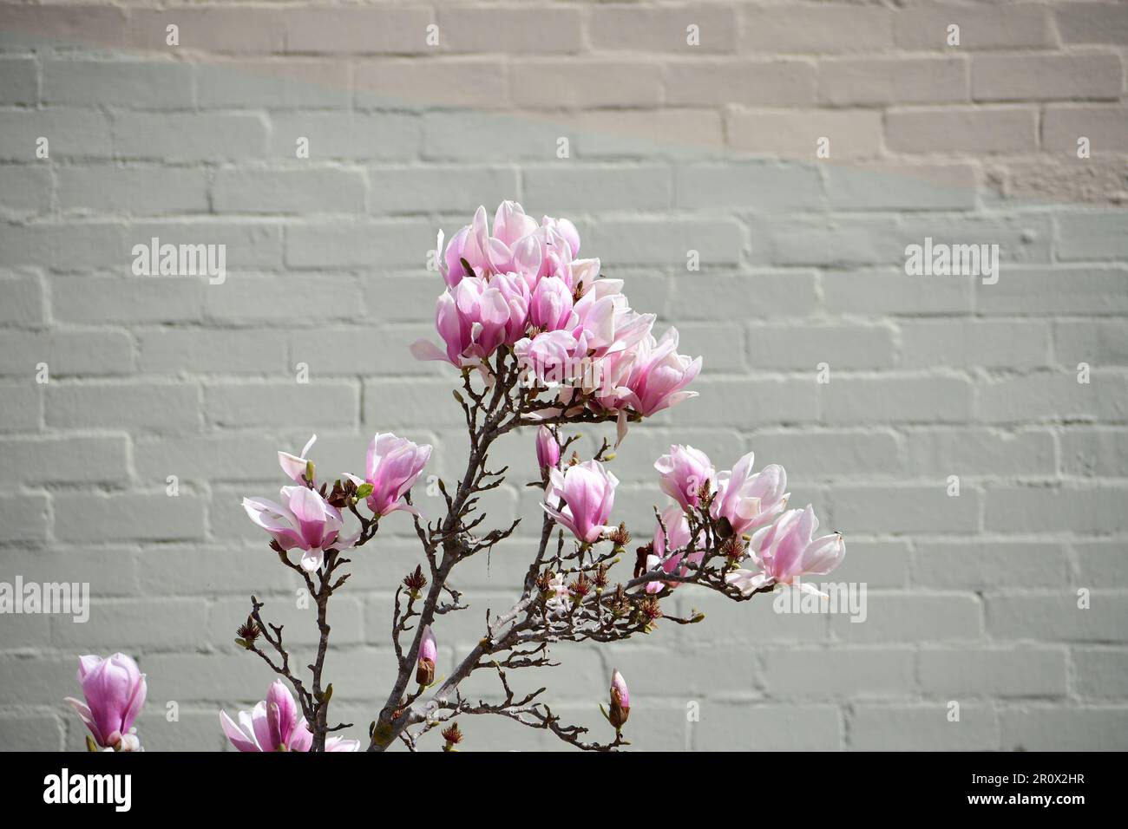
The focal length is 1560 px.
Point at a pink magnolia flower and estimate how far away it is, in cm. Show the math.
Position in the image: (789, 552)
Edges: (725, 580), (839, 532)
Size in the image = sqrt((839 - 725)^2 + (580 - 532)^2) = 124 px
Real size ≈ 10.5 cm
Depth = focal length * real size / size in the image = 1560 * 10.5 / 124 = 132.1 cm
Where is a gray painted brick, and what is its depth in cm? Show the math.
Position in the image: (988, 564)
Edges: (913, 564), (1067, 564)
Size in the image = 1067 - 913 = 154 px
Real size ≈ 22.5 cm
Depth = focal length * real size / size in the image = 1560 * 22.5 / 154 = 227.9 cm
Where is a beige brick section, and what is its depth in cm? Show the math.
Position in the image: (805, 132)
Edges: (725, 130), (880, 134)
Size in the image = sqrt((880 - 725)^2 + (134 - 130)^2) = 155 px
Real size ≈ 22.9 cm
Depth = focal length * real size / size in the image = 1560 * 22.9 / 155 = 230.5 cm
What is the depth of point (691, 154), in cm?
230.8
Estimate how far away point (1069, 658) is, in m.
2.261
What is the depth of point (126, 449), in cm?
226.2
